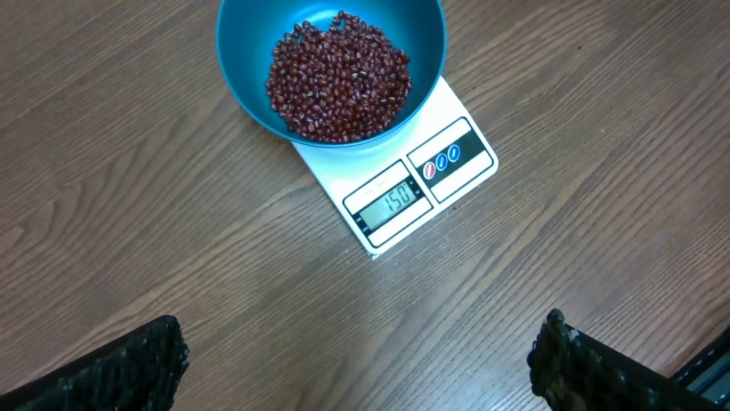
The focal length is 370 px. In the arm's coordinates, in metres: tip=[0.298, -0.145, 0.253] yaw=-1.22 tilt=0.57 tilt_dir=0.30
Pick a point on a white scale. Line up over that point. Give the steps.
White scale: at (394, 180)
Where the gripper would land: (355, 272)
Gap right in the picture ~ 0.033 m
Gap up in the picture ~ 0.086 m
Picture right, in the arm's axes = (cos(yaw), sin(yaw)) = (cos(-1.22), sin(-1.22)) = (0.344, -0.939)
Picture up, in the arm's axes = (-sin(yaw), cos(yaw)) = (0.939, 0.344)
Move = gap right * picture right + gap up * picture up = 0.033 * (0.344, -0.939) + 0.086 * (0.939, 0.344) = (0.092, -0.001) m
Goal = tip + move = (0.298, -0.145) + (0.092, -0.001) = (0.390, -0.146) m
Length of the move = sqrt(0.092**2 + (-0.001)**2) = 0.092 m
Lined up already (within 0.02 m)? 0.092 >= 0.02, so no
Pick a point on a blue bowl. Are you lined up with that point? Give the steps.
Blue bowl: at (254, 21)
Where the gripper would land: (355, 272)
Gap right in the picture ~ -0.087 m
Gap up in the picture ~ 0.207 m
Picture right, in the arm's axes = (cos(yaw), sin(yaw)) = (cos(-1.22), sin(-1.22)) = (0.344, -0.939)
Picture up, in the arm's axes = (-sin(yaw), cos(yaw)) = (0.939, 0.344)
Move = gap right * picture right + gap up * picture up = -0.087 * (0.344, -0.939) + 0.207 * (0.939, 0.344) = (0.164, 0.153) m
Goal = tip + move = (0.298, -0.145) + (0.164, 0.153) = (0.462, 0.008) m
Length of the move = sqrt(0.164**2 + 0.153**2) = 0.224 m
Lined up (within 0.02 m)? 0.224 >= 0.02, so no
